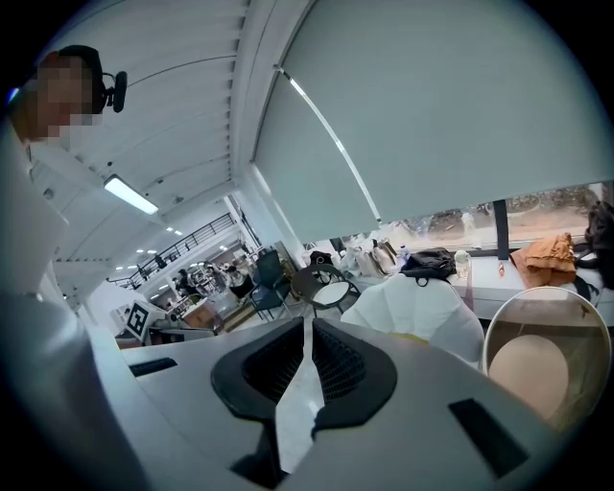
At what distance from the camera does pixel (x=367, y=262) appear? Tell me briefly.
The range from the camera to pixel (x=367, y=262) is 1.17 meters.

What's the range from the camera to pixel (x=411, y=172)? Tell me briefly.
Pixel (x=411, y=172) has a depth from the camera of 0.72 meters.

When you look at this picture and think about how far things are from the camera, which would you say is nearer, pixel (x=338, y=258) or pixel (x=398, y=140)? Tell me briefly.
Weighing pixel (x=338, y=258) against pixel (x=398, y=140) for camera distance, the nearer is pixel (x=398, y=140).

